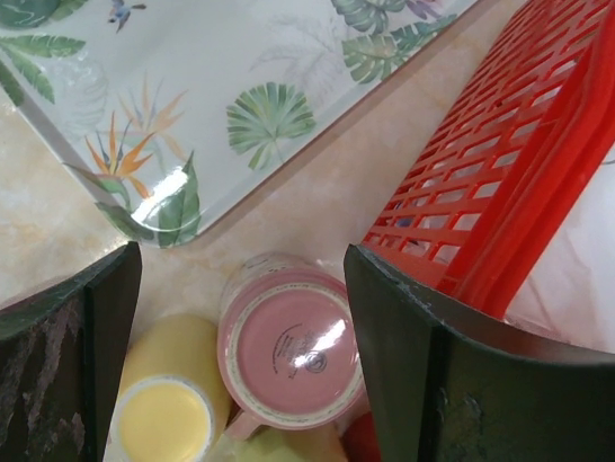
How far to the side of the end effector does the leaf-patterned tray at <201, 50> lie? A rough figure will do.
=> Estimate: 4 cm left.
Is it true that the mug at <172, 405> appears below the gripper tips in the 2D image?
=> Yes.
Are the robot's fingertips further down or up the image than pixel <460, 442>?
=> The robot's fingertips are further up in the image.
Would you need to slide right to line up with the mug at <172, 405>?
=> No.
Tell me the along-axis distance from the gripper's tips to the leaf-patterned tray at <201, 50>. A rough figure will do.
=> Roughly 23 cm.
